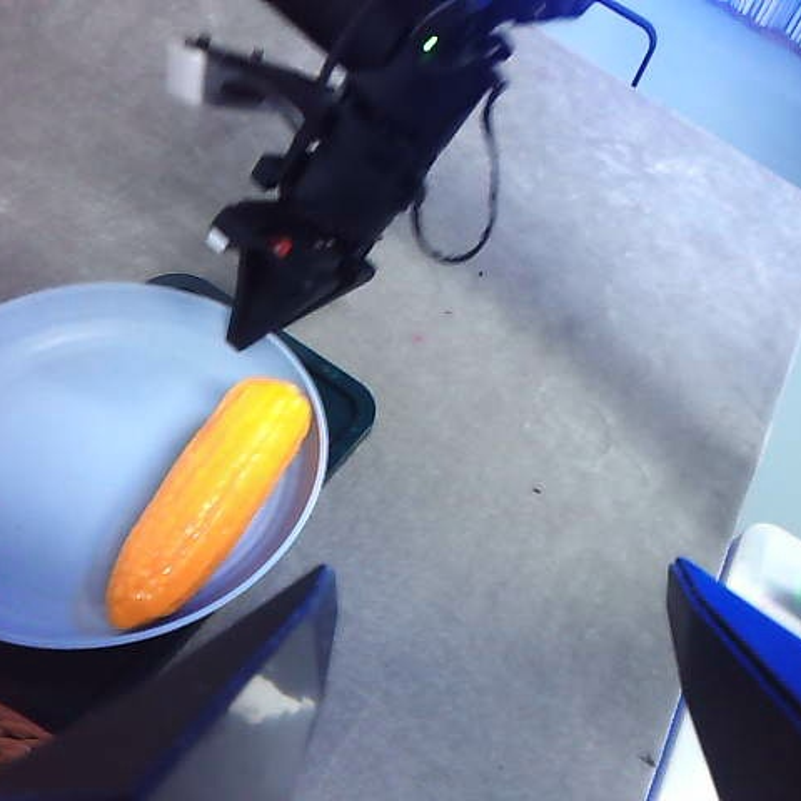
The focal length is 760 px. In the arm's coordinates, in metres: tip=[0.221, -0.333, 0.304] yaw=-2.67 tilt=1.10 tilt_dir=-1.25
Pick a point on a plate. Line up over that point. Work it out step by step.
Plate: pixel (57, 403)
Where the gripper would land: below the picture
Offset right in the picture ≈ -0.182 m
Offset up in the picture ≈ 0.216 m
Picture right, in the arm's axes = (cos(yaw), sin(yaw)) = (cos(-2.67), sin(-2.67)) = (-0.891, -0.454)
Picture up, in the arm's axes = (-sin(yaw), cos(yaw)) = (0.454, -0.891)
Move = offset right × picture right + offset up × picture up = -0.182 × (-0.891, -0.454) + 0.216 × (0.454, -0.891) = (0.260, -0.110) m
Target = tip + move = (0.221, -0.333) + (0.260, -0.110) = (0.481, -0.443) m
Length of the move = √(0.260² + (-0.110)²) = 0.282 m
Lined up already (within 0.02 m)? 0.282 ≥ 0.02, so no
